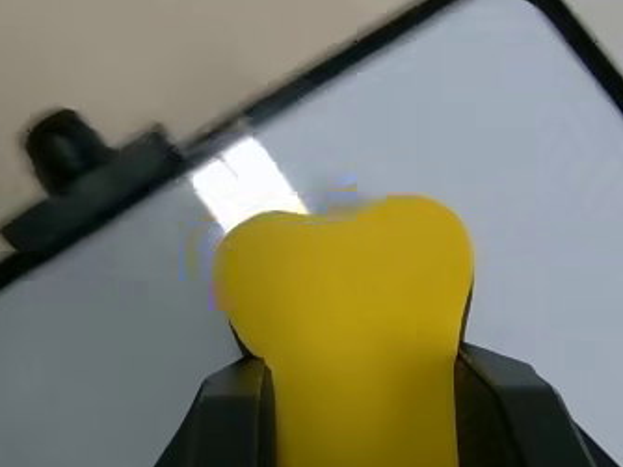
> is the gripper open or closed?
it looks closed on the yellow thing between its fingers.
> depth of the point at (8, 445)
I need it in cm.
Its depth is about 11.3 cm.
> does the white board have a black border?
yes, it has a black border around its edge.
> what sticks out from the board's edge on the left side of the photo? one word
knob
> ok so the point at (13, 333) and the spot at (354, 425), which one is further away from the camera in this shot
The point at (13, 333) sits farther back.
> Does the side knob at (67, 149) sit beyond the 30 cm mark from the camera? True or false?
false
